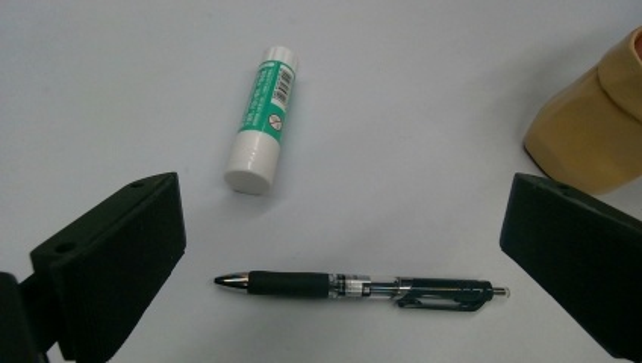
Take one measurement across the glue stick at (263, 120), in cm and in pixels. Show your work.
Physical size ≈ 2.2 cm
Edge pixels: (244, 115), (282, 125)
Size in the image = sqrt((282 - 244)^2 + (125 - 115)^2) = 39 px
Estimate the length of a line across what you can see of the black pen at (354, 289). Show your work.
Physical size ≈ 13.9 cm
Edge pixels: (217, 283), (492, 296)
Size in the image = sqrt((492 - 217)^2 + (296 - 283)^2) = 275 px
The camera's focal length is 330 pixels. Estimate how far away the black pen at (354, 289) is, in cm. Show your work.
Distance = focal length * physical size / size in the image = 330 * 13.9 / 275 = 16.7 cm
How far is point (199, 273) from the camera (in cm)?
16.1
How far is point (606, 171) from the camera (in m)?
0.20
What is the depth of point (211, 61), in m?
0.23
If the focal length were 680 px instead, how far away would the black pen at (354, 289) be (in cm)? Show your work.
Distance = focal length * physical size / size in the image = 680 * 13.9 / 275 = 34.4 cm
